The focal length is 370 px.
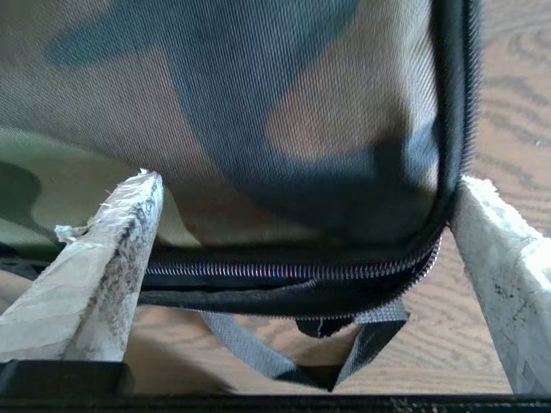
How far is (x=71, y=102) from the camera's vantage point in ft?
0.474

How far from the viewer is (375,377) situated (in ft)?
1.150

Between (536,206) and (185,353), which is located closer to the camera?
(536,206)

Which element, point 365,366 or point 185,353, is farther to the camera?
point 185,353

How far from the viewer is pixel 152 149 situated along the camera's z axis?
14.5 cm

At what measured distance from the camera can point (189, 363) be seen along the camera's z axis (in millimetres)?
426

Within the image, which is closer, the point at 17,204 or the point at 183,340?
the point at 17,204

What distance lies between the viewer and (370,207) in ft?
0.441

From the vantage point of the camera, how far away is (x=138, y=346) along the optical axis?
1.456 feet

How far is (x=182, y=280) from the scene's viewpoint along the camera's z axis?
15.7cm

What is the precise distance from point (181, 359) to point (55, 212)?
1.044 feet

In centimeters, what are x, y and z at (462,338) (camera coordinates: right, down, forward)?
(15.7, 11.1, 31.3)

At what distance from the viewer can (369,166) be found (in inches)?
5.07

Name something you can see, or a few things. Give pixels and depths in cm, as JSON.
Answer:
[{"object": "black zip edging", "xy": [304, 272], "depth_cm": 14.1}]

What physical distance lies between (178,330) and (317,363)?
6.25 inches

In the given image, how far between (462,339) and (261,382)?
0.207 metres

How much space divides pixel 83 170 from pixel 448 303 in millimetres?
287

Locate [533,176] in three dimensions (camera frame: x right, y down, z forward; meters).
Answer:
(0.181, -0.021, 0.262)
